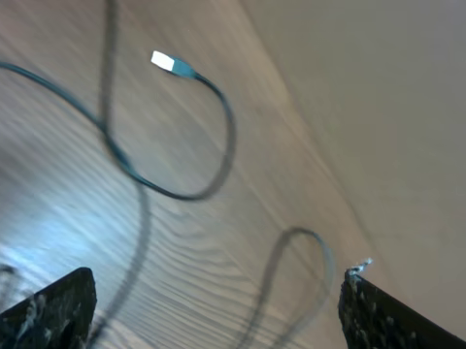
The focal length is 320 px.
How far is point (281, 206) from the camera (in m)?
0.451
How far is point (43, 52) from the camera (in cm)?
25.1
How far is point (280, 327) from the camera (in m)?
0.445
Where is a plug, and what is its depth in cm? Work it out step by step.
Location: (169, 63)
Edges: (152, 57), (195, 74)
Apparent size = sqrt((195 - 152)^2 + (74 - 57)^2) = 46 px
True size: about 5.0 cm
Depth = focal length * true size / apparent size = 320 * 5.0 / 46 = 34.8 cm
